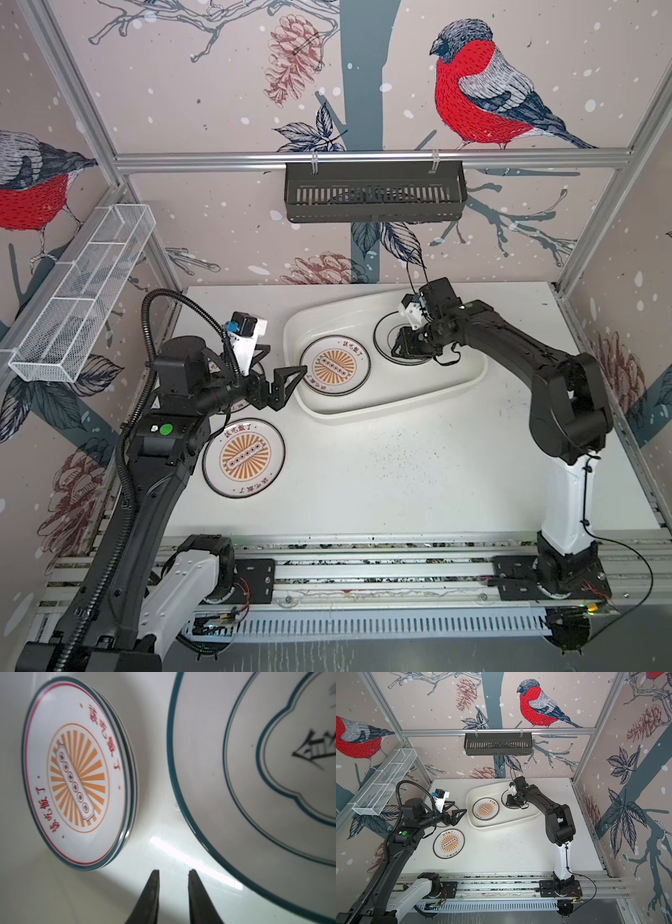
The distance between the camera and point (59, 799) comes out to 18.3cm.
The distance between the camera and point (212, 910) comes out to 6.3cm.
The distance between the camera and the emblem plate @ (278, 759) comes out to 7.4cm.
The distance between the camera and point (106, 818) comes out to 14.3cm.
